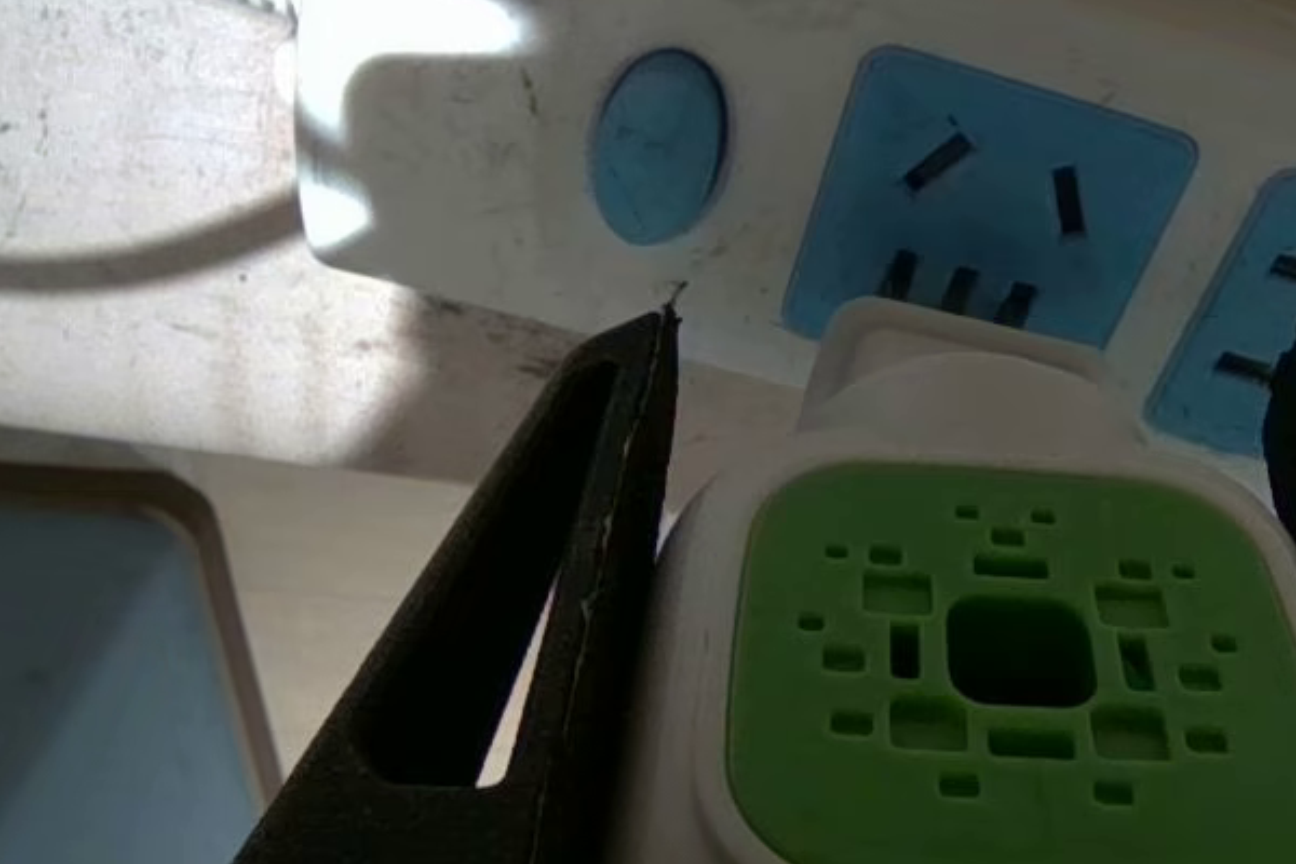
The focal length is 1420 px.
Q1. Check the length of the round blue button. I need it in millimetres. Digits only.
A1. 21

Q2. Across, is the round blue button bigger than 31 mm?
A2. No.

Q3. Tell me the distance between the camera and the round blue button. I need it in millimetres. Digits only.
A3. 150

